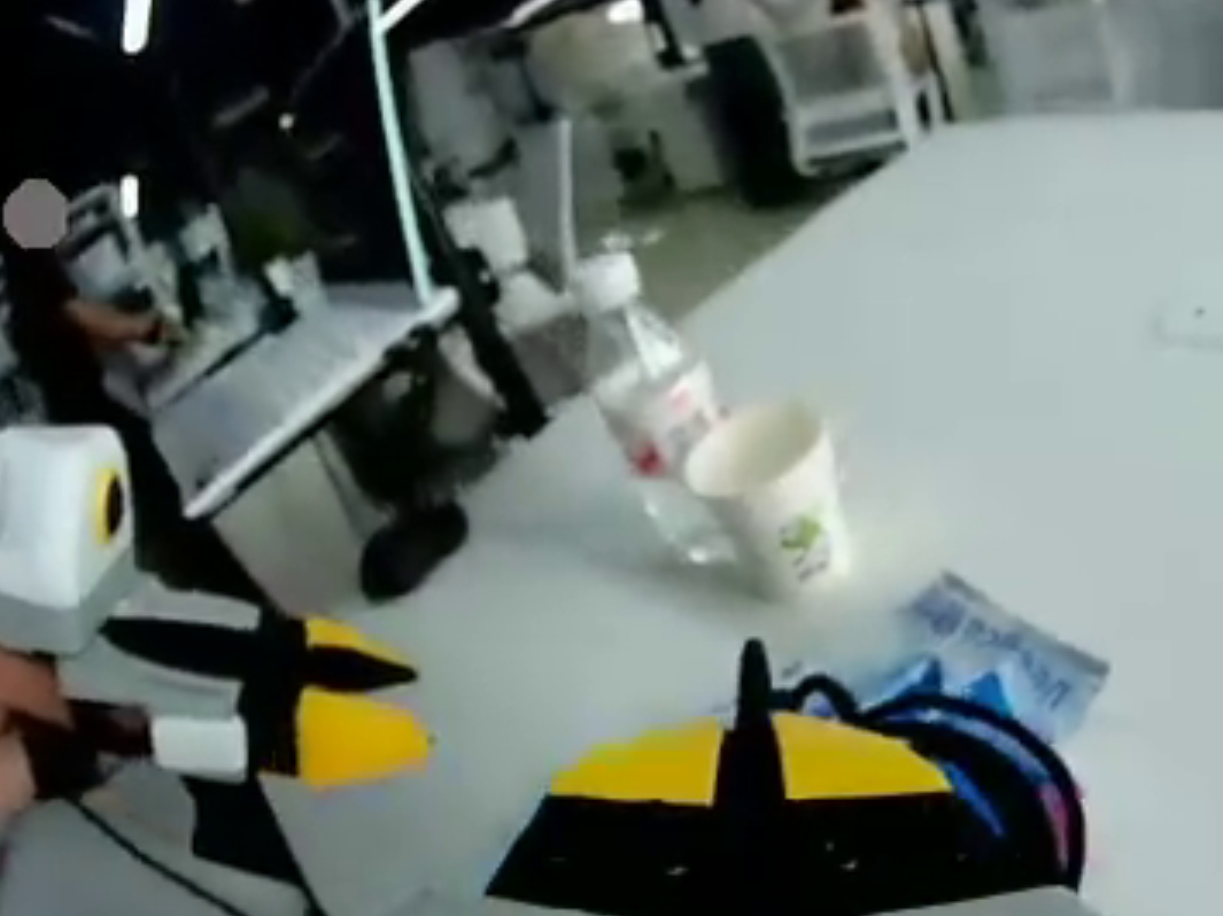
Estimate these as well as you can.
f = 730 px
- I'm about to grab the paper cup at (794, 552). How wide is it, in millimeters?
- 61 mm
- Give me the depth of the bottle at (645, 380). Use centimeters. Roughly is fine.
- 36 cm
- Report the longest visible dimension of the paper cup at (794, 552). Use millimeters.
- 96 mm
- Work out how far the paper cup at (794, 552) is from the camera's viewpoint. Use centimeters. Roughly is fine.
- 34 cm
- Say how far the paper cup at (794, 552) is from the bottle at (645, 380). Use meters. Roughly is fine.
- 0.11 m
